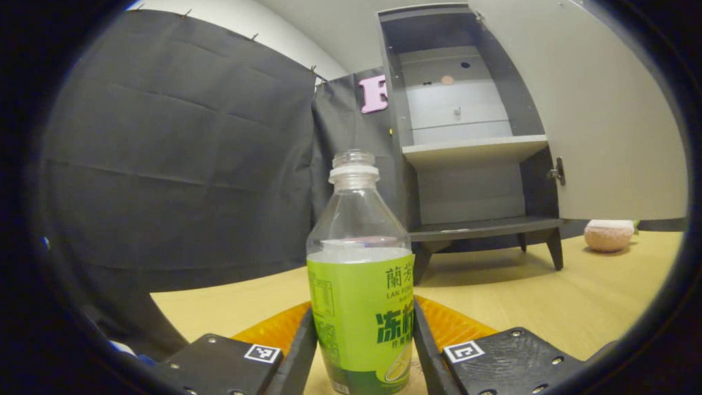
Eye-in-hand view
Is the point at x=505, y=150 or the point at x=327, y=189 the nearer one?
the point at x=505, y=150
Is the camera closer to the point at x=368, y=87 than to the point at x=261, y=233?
no
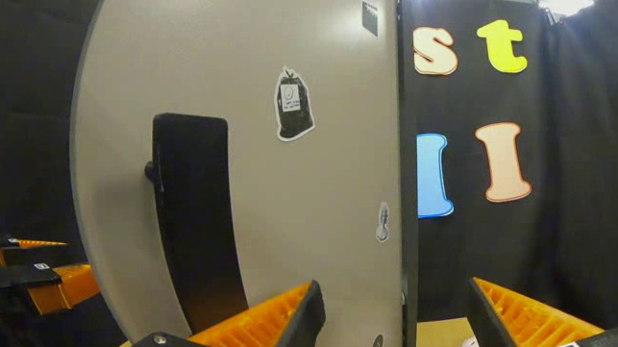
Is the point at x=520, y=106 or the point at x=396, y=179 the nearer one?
the point at x=396, y=179
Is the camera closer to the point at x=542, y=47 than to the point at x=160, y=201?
no
